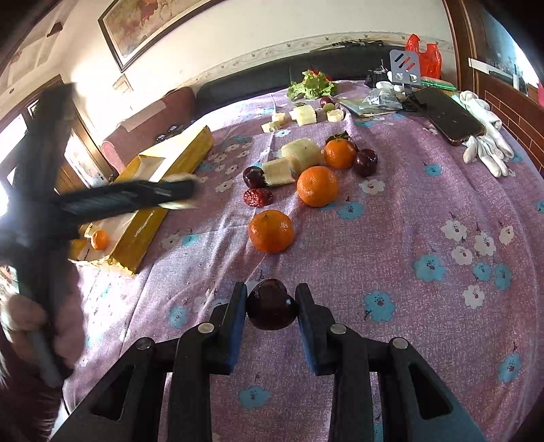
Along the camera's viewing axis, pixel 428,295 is 4.0 inches out.
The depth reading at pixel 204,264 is 7.2 inches.
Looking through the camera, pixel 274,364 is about 4.4 inches away.
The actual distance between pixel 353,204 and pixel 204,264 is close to 5.6 inches.
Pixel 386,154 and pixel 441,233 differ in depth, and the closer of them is pixel 441,233.
